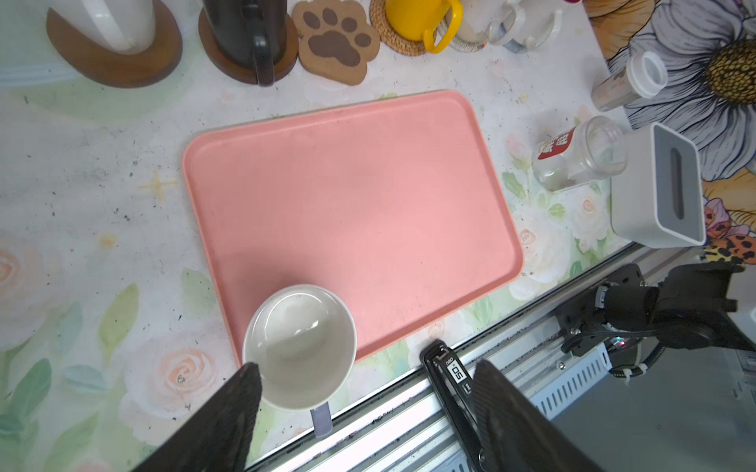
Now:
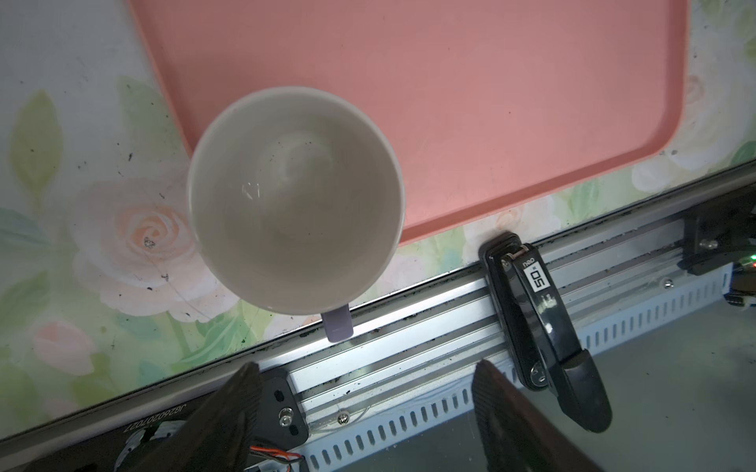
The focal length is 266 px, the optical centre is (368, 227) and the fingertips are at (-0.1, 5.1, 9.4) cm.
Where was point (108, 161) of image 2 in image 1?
[164, 322]
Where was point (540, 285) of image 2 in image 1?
[460, 377]
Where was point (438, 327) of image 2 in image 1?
[400, 427]
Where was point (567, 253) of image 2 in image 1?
[486, 350]
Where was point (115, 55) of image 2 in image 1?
[183, 256]
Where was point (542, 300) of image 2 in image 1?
[463, 389]
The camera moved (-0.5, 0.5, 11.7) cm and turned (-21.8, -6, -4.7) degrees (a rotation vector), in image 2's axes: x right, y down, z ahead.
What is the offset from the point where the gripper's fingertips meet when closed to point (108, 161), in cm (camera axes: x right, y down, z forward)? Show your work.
Match in image 1: (164, 322)
Lens distortion: small
Without the rotation = (164, 322) rotated by (21.8, 6, 4.7) degrees = (211, 201)
Parallax in x = 211 - 108 = 103 px
Pixels from centre = 211 - 368 = -157 px
Depth = (focal length * move right - pixels from centre * move ahead) / parallax = (266 * (-0.5) - (-157) * 11.7) / 103 = (-133 - (-1836.9)) / 103 = 1703.9 / 103 = 16.5 cm
Right of the camera ≈ -16.2 cm
Down from the camera ≈ -3.8 cm
From the fingertips = (right, down, depth) - fingertips = (-16.2, -3.8, 16.5) - (-0.1, 5.1, 9.4) = (-16.1, -8.9, 7.1) cm
Would closing now pinch that exact spot? no
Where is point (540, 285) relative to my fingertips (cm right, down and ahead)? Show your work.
Match in image 1: (460, 377)
Lens distortion: small
Without the rotation = (460, 377) rotated by (21.8, 6, 4.7) degrees = (471, 273)
Parallax in x = 471 - 540 = -69 px
Pixels from centre = 471 - 368 = 103 px
Depth = (focal length * move right - pixels from centre * move ahead) / parallax = (266 * (-0.5) - 103 * 11.7) / (-69) = (-133 - 1205.1) / (-69) = -1338.1 / (-69) = 19.4 cm
Right of the camera ≈ 12.6 cm
Down from the camera ≈ 4.0 cm
From the fingertips = (right, down, depth) - fingertips = (12.6, 4.0, 19.4) - (-0.1, 5.1, 9.4) = (12.7, -1.1, 10.0) cm
Would closing now pinch that exact spot? no
